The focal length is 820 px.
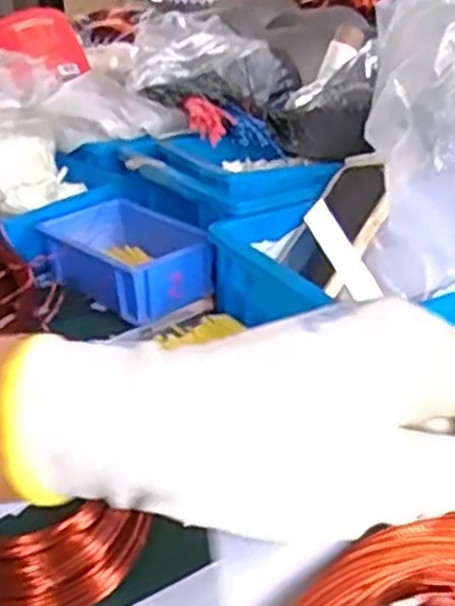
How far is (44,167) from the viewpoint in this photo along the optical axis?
2.662ft

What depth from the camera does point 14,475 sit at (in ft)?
0.775

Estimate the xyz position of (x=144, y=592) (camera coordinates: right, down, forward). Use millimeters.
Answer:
(-45, 160, 453)

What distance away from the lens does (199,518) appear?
0.754 feet

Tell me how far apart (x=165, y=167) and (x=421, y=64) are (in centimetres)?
26.9

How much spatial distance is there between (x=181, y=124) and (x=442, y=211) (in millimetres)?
366

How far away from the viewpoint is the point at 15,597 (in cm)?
44.6

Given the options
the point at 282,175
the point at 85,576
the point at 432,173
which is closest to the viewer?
the point at 85,576

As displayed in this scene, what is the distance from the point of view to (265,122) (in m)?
0.829

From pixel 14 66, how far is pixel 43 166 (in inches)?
3.94

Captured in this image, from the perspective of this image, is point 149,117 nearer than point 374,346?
No

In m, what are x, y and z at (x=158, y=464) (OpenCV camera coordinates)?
(-0.019, 0.045, 0.228)

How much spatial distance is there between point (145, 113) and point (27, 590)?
536 millimetres

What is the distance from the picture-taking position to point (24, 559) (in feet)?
1.524

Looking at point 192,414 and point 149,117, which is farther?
point 149,117

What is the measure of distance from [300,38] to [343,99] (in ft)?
1.025

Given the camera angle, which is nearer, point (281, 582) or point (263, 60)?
point (281, 582)

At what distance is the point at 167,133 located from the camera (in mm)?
861

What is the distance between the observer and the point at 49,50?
3.508 ft

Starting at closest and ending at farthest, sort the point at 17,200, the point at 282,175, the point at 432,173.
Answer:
the point at 432,173 < the point at 282,175 < the point at 17,200

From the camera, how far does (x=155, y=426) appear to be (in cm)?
22.9

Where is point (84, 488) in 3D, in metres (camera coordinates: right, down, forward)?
(-0.041, 0.053, 0.237)
